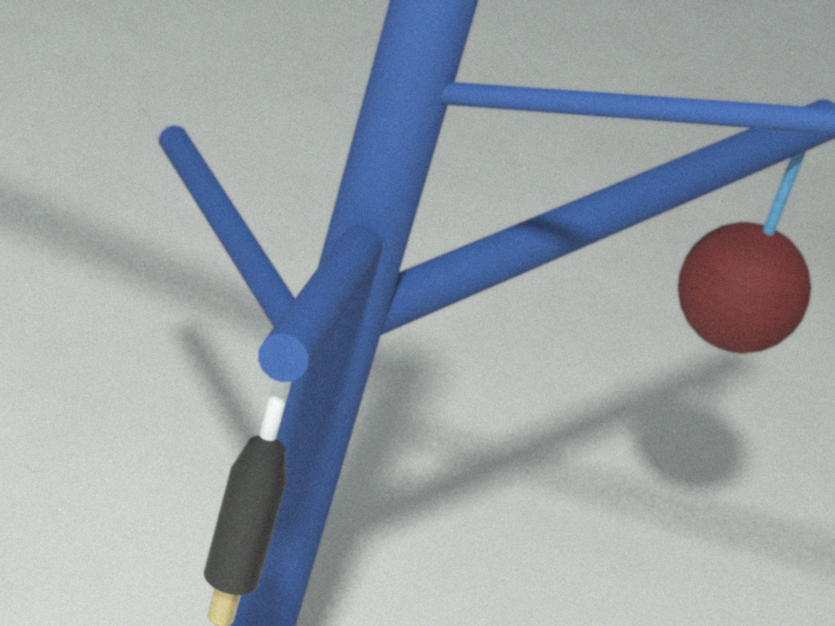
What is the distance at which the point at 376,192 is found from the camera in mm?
423

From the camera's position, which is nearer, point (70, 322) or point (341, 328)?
point (341, 328)

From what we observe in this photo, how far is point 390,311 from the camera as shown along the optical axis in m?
0.450

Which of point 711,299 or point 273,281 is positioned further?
point 711,299

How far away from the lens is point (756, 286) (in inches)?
21.91

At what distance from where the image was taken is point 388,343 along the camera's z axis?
2.663ft

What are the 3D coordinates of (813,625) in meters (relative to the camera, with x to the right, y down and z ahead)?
(0.147, 0.116, 0.706)

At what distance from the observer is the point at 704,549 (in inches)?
28.85

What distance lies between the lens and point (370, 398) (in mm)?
767

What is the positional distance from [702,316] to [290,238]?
0.343 m

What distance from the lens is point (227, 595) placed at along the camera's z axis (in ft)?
1.242

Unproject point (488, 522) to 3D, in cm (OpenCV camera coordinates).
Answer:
(2.6, 7.8, 71.0)

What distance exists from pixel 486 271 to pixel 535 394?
34.3 cm

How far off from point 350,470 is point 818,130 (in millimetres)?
366

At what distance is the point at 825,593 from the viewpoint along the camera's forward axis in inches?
28.67

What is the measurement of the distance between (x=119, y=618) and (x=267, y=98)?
0.465 m

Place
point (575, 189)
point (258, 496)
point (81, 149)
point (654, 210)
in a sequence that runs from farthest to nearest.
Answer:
point (575, 189)
point (81, 149)
point (654, 210)
point (258, 496)
